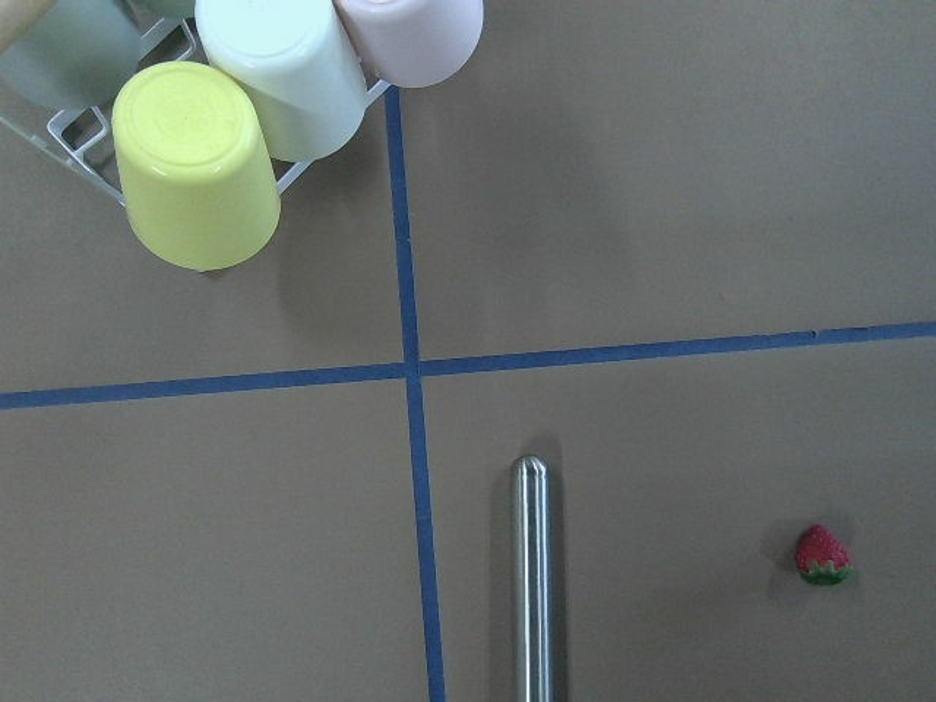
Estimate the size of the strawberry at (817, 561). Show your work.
True span: about 3.3 cm
Edge pixels: (802, 577), (839, 540)
Span in pixels = sqrt((839 - 802)^2 + (577 - 540)^2) = 52 px
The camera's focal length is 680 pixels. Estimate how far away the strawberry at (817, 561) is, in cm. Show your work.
Depth = focal length * true span / span in pixels = 680 * 3.3 / 52 = 43.2 cm
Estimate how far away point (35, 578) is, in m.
0.41
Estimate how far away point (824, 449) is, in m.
0.44
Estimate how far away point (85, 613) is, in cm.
41.1
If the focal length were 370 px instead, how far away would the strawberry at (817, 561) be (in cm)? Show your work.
Depth = focal length * true span / span in pixels = 370 * 3.3 / 52 = 23.5 cm
